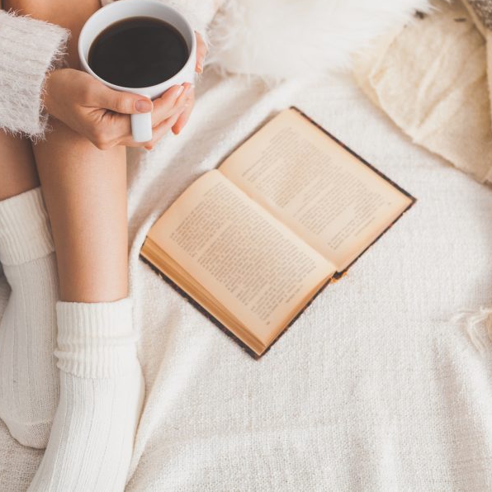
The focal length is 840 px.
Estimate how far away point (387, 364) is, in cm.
88.2
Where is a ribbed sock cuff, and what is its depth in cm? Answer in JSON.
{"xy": [96, 338], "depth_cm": 84.0}
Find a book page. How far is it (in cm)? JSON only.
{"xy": [315, 187], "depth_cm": 95.9}
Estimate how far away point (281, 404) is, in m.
0.87
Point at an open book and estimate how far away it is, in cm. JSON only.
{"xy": [271, 227], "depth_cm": 92.1}
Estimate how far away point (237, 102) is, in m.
1.03
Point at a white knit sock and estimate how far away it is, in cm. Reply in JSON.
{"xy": [25, 317], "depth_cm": 87.8}
